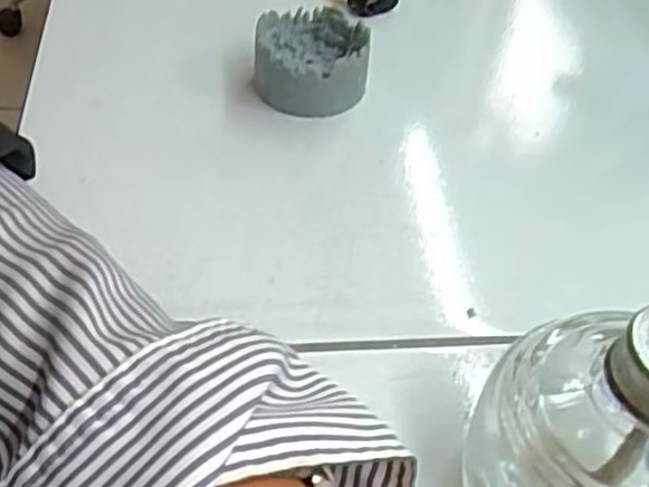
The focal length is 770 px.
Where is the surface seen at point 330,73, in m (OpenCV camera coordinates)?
(0.001, -0.070, 0.323)

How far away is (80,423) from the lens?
0.16 m

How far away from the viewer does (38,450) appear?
0.507 ft

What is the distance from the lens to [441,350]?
0.854 ft

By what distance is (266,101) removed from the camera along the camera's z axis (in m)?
0.34

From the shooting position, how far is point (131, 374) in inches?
6.39

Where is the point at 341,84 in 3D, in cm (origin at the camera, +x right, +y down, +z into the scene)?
(0.6, -6.6, 32.7)

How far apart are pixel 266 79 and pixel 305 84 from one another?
0.02 metres

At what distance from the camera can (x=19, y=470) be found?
155 millimetres

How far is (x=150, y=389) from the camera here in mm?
161

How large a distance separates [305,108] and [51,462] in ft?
0.70

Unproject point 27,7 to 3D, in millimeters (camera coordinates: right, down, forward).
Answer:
(-640, -508, 1624)

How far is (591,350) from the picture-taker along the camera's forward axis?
0.21 metres

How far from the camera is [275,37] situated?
1.148ft
